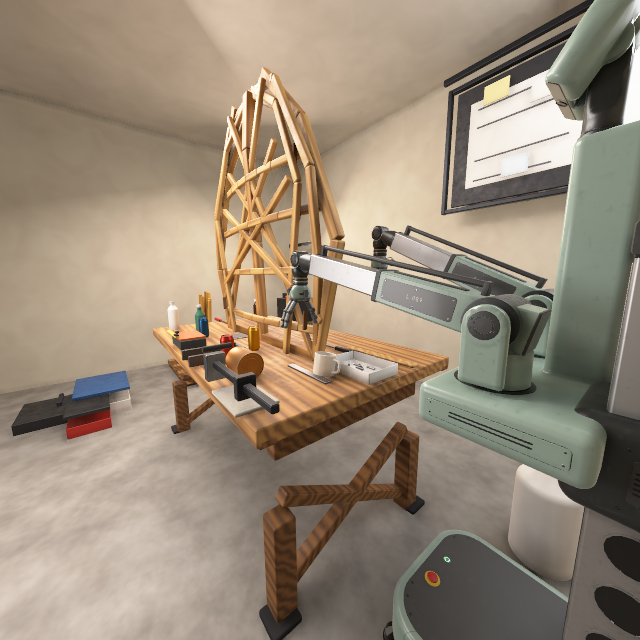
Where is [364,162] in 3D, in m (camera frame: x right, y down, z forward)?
(0.580, -2.052, 3.560)

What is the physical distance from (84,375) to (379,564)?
3886mm

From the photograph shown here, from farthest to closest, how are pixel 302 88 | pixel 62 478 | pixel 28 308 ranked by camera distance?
pixel 28 308 → pixel 302 88 → pixel 62 478

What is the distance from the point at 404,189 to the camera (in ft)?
10.340

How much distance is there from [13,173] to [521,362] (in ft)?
14.886

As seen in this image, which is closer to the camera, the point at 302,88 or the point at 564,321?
the point at 564,321

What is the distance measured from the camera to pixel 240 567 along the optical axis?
1.194 meters

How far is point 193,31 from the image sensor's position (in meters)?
2.089

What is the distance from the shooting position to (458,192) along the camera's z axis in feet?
8.243

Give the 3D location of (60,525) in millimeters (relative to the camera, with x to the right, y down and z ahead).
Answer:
(-1330, 1053, 1400)

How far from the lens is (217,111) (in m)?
3.110

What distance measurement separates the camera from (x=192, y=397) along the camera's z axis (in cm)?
285.9

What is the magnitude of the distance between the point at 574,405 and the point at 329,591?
3.955 ft

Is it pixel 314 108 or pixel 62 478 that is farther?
pixel 314 108

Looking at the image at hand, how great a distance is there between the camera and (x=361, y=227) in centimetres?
371.7

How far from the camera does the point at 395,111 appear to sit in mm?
3130

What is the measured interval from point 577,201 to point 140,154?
14.593ft

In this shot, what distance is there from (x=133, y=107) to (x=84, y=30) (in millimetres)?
1005

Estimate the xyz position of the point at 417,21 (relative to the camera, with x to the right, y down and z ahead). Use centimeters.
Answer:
(72.0, -220.4, 201.7)

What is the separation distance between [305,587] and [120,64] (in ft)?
13.029

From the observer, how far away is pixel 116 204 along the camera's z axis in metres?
3.380

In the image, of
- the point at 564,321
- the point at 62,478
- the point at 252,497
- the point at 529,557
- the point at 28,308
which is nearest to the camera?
the point at 564,321
